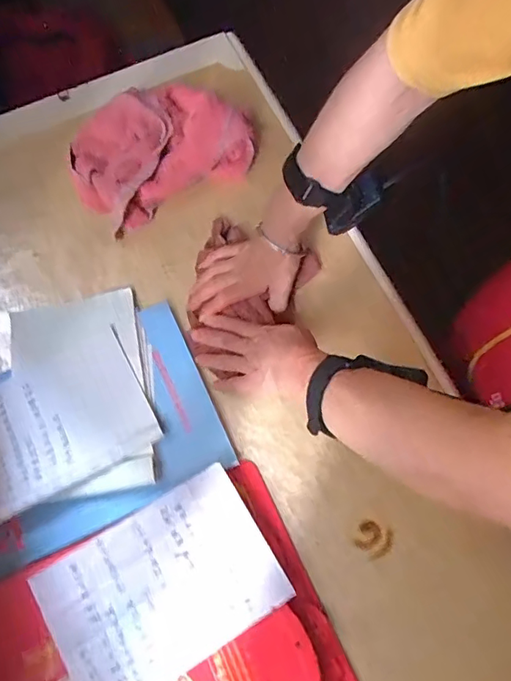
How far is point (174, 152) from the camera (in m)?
0.60
